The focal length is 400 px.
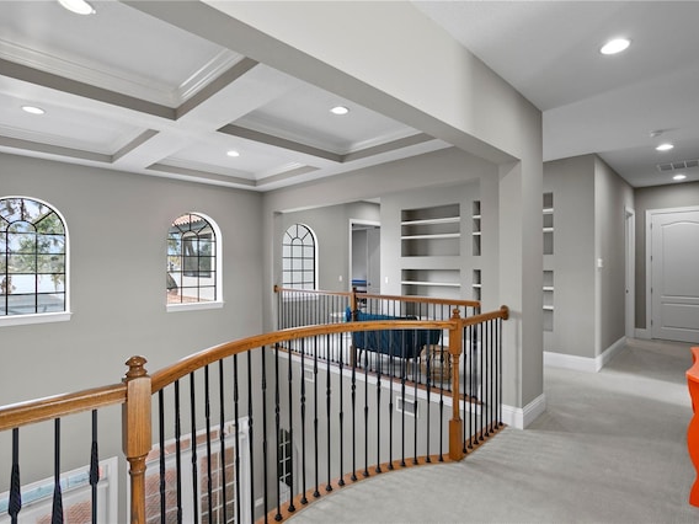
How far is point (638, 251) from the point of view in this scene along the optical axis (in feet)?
21.7

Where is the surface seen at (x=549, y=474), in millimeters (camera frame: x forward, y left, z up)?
(2448, -1239, -1313)

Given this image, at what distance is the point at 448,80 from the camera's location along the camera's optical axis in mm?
2419

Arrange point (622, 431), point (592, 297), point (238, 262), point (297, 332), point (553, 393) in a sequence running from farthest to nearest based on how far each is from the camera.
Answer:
1. point (238, 262)
2. point (592, 297)
3. point (553, 393)
4. point (622, 431)
5. point (297, 332)

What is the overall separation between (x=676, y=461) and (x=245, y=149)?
15.5ft

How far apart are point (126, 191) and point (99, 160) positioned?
0.60 meters

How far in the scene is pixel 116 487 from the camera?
517cm

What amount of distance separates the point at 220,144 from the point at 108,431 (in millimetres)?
3787

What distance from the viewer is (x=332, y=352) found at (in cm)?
584

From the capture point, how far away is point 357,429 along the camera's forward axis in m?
5.05

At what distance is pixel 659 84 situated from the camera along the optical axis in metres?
2.92

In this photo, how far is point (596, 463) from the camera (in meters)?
2.58

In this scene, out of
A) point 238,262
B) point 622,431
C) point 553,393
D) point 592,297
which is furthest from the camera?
point 238,262

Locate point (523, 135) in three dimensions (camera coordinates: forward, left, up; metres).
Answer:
(3.19, -1.40, 1.01)

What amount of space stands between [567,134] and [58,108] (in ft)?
15.8

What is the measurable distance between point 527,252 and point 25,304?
550cm

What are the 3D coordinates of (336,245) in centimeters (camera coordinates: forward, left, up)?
(867, 27, 36)

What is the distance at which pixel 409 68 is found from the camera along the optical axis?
2.15 m

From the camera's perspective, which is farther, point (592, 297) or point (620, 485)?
point (592, 297)

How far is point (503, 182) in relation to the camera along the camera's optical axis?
129 inches

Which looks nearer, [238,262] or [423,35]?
[423,35]

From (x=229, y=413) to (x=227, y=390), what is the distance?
0.54 meters

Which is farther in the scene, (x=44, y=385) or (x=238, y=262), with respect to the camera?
(x=238, y=262)
